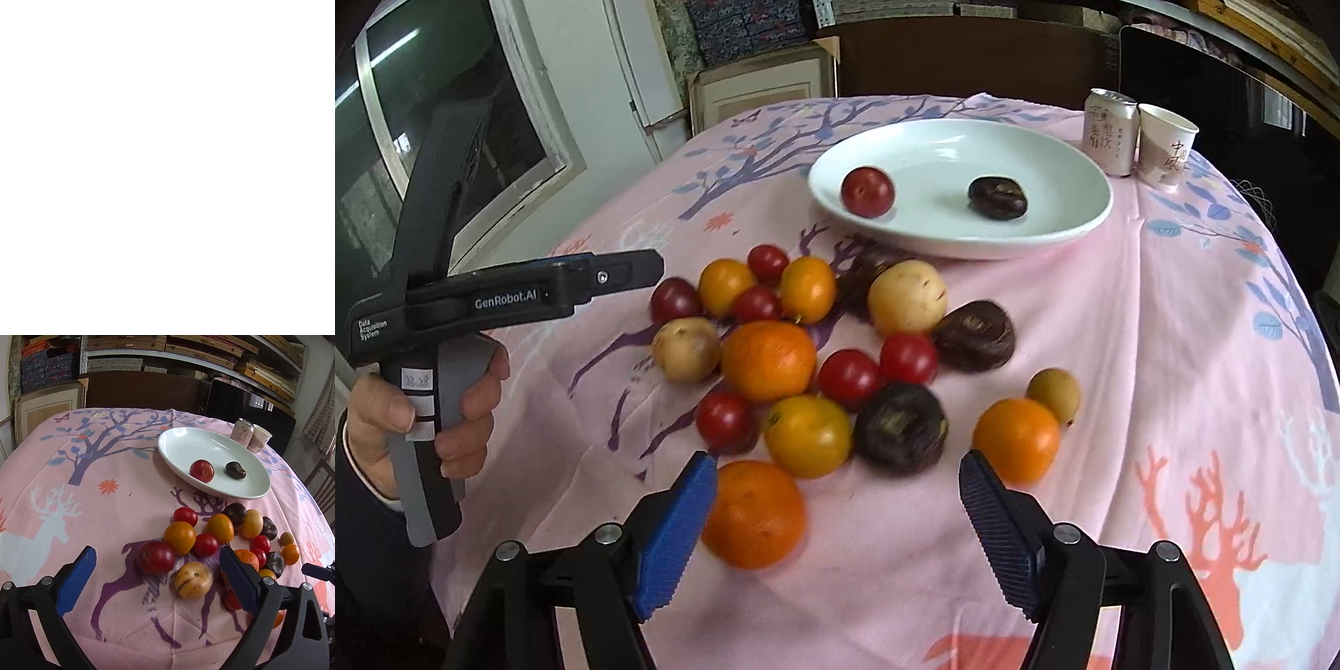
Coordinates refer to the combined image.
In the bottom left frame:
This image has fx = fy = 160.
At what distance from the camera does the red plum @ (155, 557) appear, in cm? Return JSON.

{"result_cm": 14.4}

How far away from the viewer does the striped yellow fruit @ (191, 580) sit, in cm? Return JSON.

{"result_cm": 13.8}

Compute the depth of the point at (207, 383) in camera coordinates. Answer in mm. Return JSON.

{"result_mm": 890}

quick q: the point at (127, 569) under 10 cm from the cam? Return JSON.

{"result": false}

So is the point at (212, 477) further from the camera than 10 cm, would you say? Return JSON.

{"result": true}

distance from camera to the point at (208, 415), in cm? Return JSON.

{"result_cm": 100.7}

